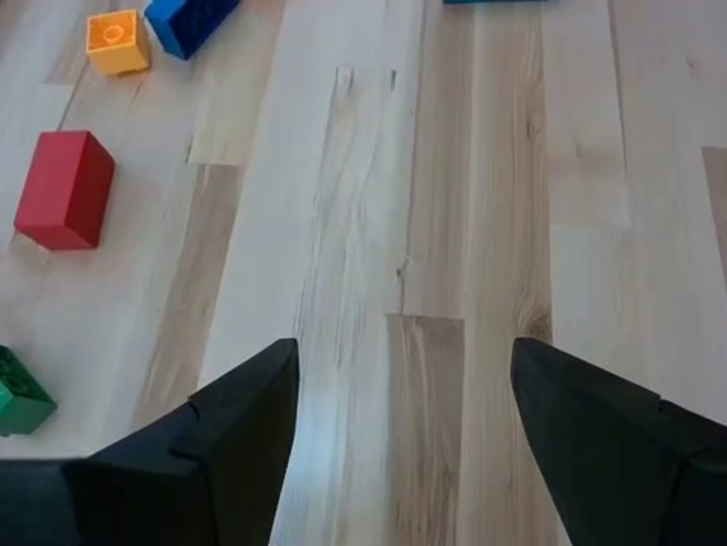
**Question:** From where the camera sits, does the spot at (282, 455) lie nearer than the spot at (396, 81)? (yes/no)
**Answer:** yes

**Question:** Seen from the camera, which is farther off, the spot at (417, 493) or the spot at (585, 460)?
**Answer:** the spot at (417, 493)

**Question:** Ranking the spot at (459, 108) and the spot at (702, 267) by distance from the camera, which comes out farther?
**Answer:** the spot at (459, 108)

